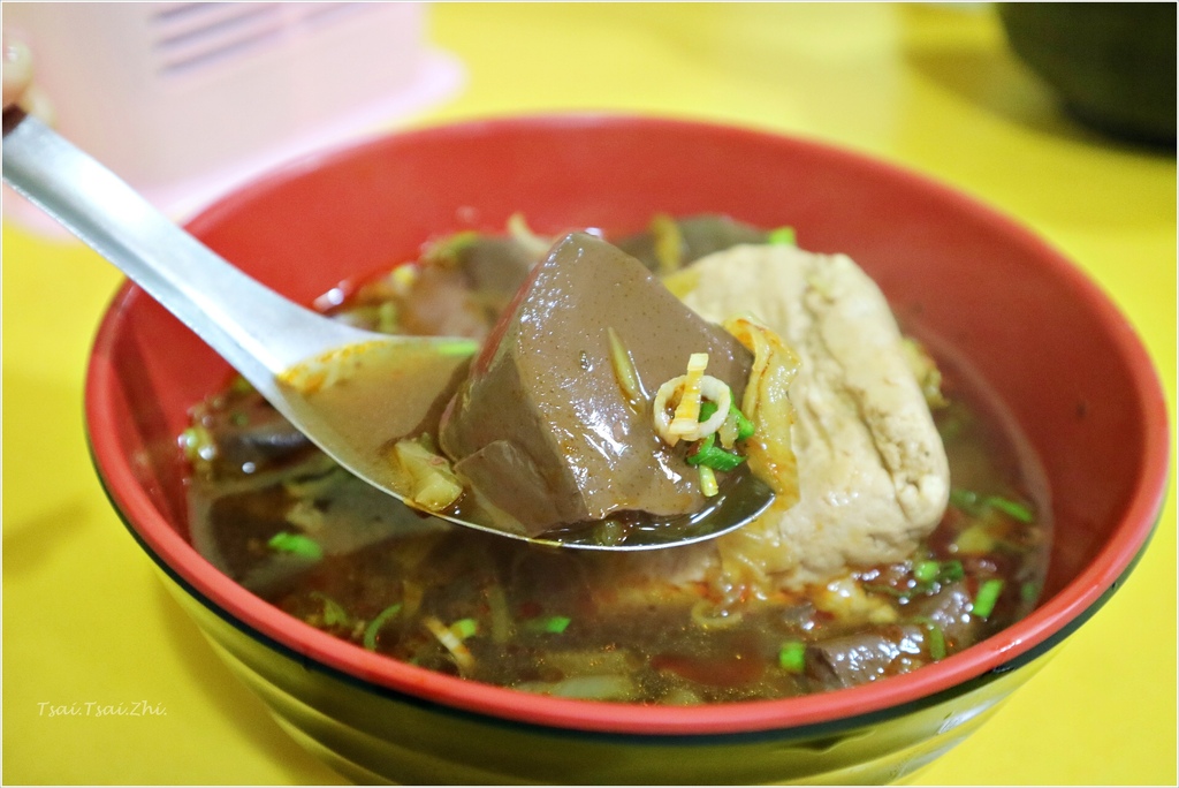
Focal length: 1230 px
**Find which of the duck blood cube seen at [578, 398] and the bowl rim seen at [646, 717] lies farther from the camera. Use a full sentence.**
As for the duck blood cube seen at [578, 398] and the bowl rim seen at [646, 717], the farther away is the duck blood cube.

**what depth is pixel [382, 441] at
Use a full sentence.**
The estimated depth of pixel [382, 441] from the camera is 0.233 m.

**Which one is less deep in the scene, pixel [988, 283] or pixel [608, 340]? Use a full sentence.**
When pixel [988, 283] and pixel [608, 340] are compared by distance to the camera, the closer is pixel [608, 340].

**Report the depth value at pixel [919, 507]. Use a full sentence.**
Seen from the camera, pixel [919, 507] lies at a depth of 0.226 m.

**What is the distance between pixel [988, 283] and the duck blood cube seen at [578, 398], measured point to point? Use a full sentence.**
The Euclidean distance from pixel [988, 283] to the duck blood cube seen at [578, 398] measures 0.118 m.

**Estimate, in the real 3D scene, the distance from the bowl rim seen at [646, 717] to pixel [608, 340]. Use a full sentence.**
The bowl rim seen at [646, 717] and pixel [608, 340] sit about 0.073 m from each other.

**Measure how far pixel [382, 441] and pixel [919, 507] are from each other. Use a full sentence.**
A straight line from pixel [382, 441] to pixel [919, 507] would be 0.101 m long.

